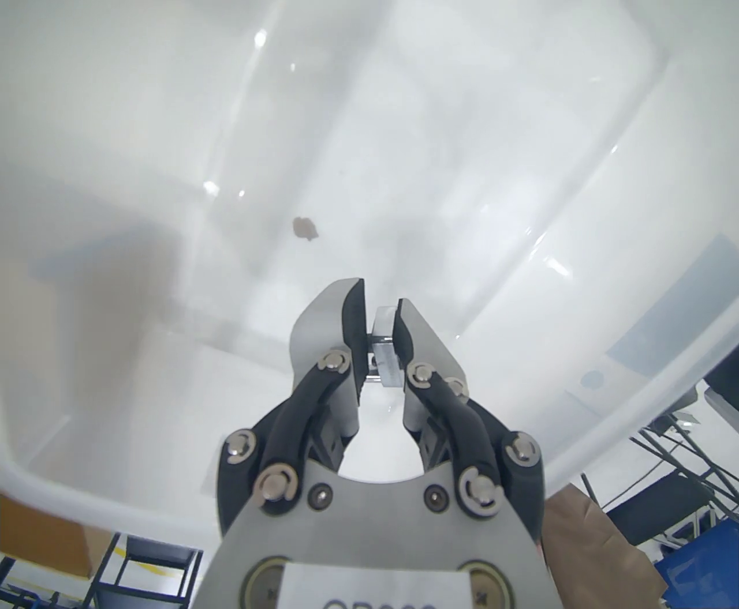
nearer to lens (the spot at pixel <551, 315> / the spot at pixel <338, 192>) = the spot at pixel <338, 192>
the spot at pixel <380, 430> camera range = 22 centimeters
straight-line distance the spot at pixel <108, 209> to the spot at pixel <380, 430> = 22 centimeters
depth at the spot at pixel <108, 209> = 12 centimeters
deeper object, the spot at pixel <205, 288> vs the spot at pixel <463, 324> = the spot at pixel <463, 324>
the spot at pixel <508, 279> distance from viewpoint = 17 centimeters
